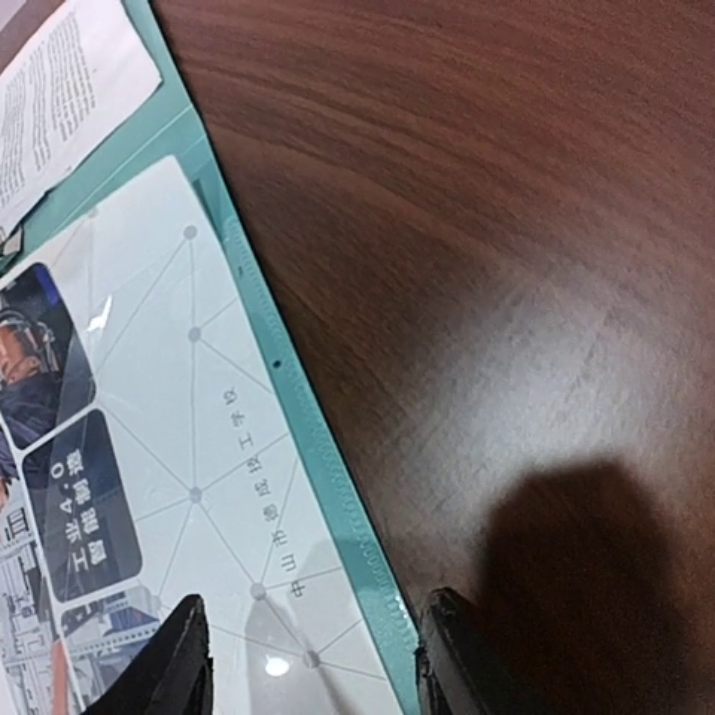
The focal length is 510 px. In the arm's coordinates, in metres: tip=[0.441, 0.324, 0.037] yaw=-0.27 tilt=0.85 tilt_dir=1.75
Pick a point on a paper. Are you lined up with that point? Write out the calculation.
Paper: pixel (82, 75)
Going straight down, the gripper lands at: (339, 607)
Offset right in the picture ~ -0.129 m
Offset up in the picture ~ 0.232 m
Picture right, in the arm's axes = (cos(yaw), sin(yaw)) = (cos(-0.27), sin(-0.27)) = (0.964, -0.267)
Picture up, in the arm's axes = (-sin(yaw), cos(yaw)) = (0.267, 0.964)
Move = offset right * picture right + offset up * picture up = -0.129 * (0.964, -0.267) + 0.232 * (0.267, 0.964) = (-0.062, 0.258) m
Target = tip + move = (0.441, 0.324) + (-0.062, 0.258) = (0.379, 0.582) m
Distance to move = sqrt((-0.062)**2 + 0.258**2) = 0.265 m
Lined up (within 0.02 m)? 0.265 >= 0.02, so no
